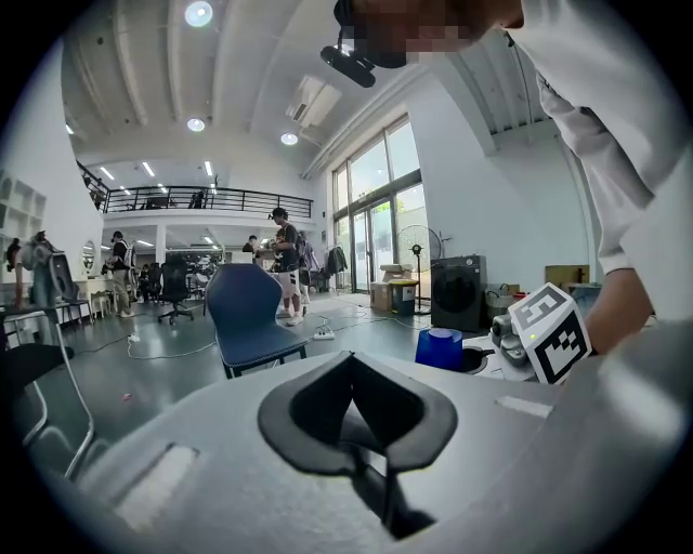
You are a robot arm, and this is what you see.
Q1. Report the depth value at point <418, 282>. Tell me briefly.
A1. From the lens, point <418, 282> is about 8.0 feet away.

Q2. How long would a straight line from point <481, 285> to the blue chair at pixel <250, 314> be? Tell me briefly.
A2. The Euclidean distance from point <481, 285> to the blue chair at pixel <250, 314> measures 6.8 feet.

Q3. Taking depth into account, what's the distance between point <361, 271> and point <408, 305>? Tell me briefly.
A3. Point <408, 305> lies at a distance from point <361, 271> of about 7.6 feet.

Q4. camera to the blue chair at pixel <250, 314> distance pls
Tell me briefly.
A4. From the lens, the blue chair at pixel <250, 314> is about 2.8 feet away.

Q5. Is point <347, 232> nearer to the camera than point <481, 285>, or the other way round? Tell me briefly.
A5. For point <481, 285> versus point <347, 232>, closer to the camera is point <481, 285>.

